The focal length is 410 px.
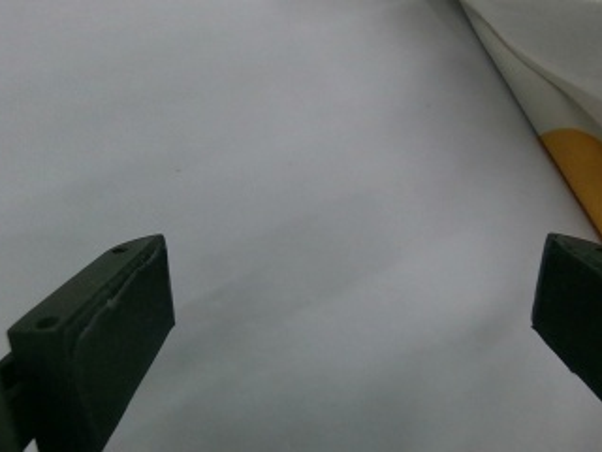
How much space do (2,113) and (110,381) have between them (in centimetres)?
12.4

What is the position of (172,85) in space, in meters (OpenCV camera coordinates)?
(-0.050, -0.054, 0.158)

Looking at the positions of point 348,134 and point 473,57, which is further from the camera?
point 473,57

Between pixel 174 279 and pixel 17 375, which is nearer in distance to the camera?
pixel 17 375

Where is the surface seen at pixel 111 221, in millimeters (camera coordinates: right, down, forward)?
(-64, -2, 139)

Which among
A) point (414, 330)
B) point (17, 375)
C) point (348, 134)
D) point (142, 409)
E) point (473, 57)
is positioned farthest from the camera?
point (473, 57)

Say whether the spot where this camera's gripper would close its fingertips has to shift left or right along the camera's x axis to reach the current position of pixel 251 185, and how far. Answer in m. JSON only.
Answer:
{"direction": "left", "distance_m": 0.031}

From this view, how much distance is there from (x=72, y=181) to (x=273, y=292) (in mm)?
79

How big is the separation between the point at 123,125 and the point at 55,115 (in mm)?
23

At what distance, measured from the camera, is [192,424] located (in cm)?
12.4

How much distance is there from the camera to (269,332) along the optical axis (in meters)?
0.135

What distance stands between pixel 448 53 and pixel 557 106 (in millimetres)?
53

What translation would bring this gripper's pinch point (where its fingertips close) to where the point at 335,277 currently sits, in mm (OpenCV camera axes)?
(0, 12, 32)

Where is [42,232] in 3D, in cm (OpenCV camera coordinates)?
(-8.5, 0.2, 13.4)

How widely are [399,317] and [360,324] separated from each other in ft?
0.049

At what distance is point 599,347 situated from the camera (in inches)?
2.89

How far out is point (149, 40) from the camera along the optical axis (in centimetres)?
16.3

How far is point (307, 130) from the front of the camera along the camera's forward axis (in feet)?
0.528

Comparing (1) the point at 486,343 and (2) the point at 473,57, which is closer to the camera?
(1) the point at 486,343

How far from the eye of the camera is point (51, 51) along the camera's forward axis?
0.155 metres

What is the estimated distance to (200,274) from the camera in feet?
0.452

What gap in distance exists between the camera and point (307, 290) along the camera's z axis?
0.141 m

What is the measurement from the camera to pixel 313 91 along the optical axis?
16.7cm

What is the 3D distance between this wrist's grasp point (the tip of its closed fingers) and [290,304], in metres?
0.037

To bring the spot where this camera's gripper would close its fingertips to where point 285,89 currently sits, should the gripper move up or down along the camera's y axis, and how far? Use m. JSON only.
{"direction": "up", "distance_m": 0.062}

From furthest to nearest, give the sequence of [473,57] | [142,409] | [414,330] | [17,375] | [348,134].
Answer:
1. [473,57]
2. [348,134]
3. [414,330]
4. [142,409]
5. [17,375]
